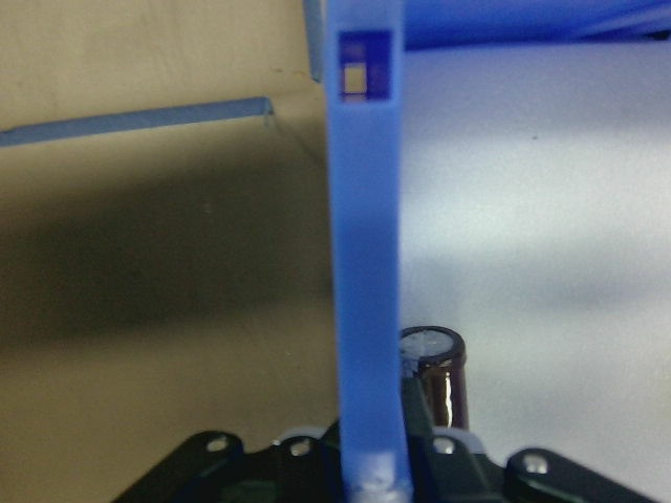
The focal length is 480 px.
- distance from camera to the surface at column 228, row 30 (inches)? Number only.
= 10.0
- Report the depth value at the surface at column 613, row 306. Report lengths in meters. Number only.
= 0.296
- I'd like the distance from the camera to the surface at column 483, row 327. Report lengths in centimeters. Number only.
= 29.3
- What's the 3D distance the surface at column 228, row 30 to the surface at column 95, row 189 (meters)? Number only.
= 0.112
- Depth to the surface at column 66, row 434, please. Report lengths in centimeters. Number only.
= 29.8
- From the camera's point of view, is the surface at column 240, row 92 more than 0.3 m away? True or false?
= False
